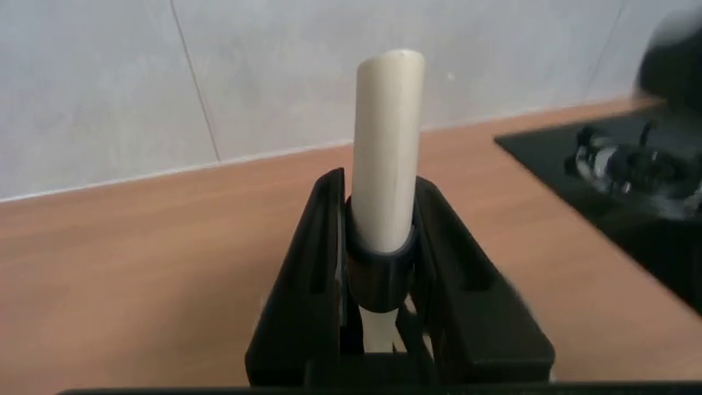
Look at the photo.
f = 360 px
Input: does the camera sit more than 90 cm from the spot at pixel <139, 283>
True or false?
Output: false
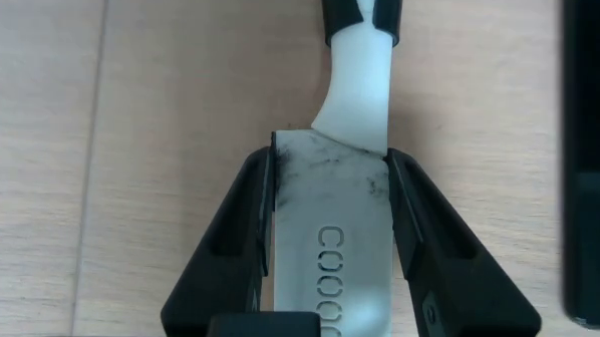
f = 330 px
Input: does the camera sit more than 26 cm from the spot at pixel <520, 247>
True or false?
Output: false
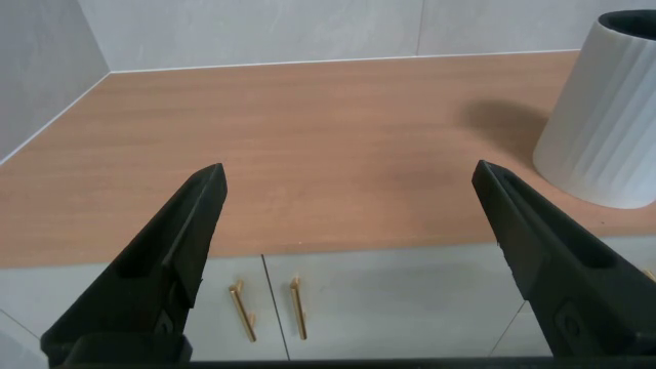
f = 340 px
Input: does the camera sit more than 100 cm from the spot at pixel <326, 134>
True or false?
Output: false
